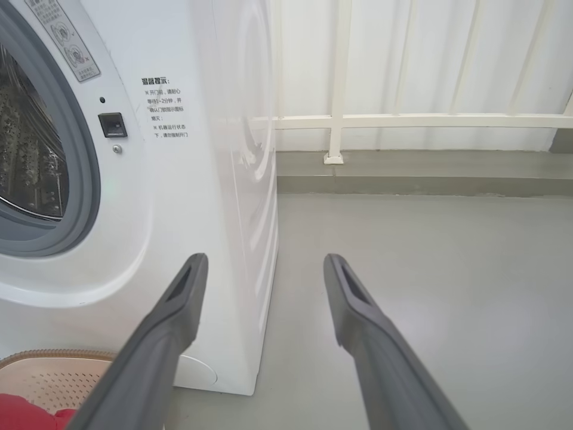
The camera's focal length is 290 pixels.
Does the white railing at (442,121) lie farther from the camera than the point at (85,232)? Return JSON. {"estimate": true}
